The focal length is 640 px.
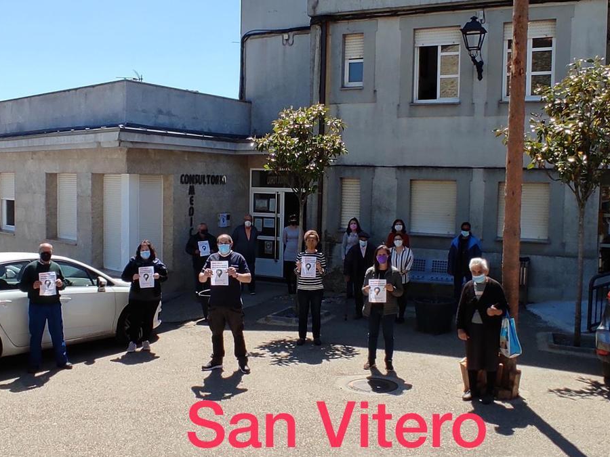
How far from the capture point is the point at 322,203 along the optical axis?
14701 millimetres

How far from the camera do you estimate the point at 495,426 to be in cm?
636

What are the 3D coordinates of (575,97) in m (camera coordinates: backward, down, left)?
(-9.11, -1.91, -3.94)

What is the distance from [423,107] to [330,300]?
4.64 metres

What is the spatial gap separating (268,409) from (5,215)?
47.4 ft

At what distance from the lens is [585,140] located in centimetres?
897

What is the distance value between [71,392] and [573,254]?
9558mm

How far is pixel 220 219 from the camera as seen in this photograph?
50.4ft

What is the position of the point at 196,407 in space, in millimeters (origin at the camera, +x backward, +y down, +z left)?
(-6966, 1939, 1171)

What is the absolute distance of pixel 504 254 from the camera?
7423 mm

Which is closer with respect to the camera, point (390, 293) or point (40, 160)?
point (390, 293)

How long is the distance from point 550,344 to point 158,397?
5.95 m

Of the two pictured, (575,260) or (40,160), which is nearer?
(575,260)

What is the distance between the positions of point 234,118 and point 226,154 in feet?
5.50

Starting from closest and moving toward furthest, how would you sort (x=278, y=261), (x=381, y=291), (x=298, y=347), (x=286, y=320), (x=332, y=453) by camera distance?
(x=332, y=453), (x=381, y=291), (x=298, y=347), (x=286, y=320), (x=278, y=261)

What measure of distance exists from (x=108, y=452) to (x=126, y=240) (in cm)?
834

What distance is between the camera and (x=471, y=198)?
13.4 m

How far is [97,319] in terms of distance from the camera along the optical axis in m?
9.62

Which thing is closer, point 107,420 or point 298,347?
point 107,420

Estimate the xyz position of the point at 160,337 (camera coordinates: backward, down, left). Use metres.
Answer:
(-10.65, 1.80, 2.38)

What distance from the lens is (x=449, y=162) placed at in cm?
1351

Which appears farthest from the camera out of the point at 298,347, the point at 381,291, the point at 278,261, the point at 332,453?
the point at 278,261

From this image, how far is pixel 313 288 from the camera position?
9654 millimetres
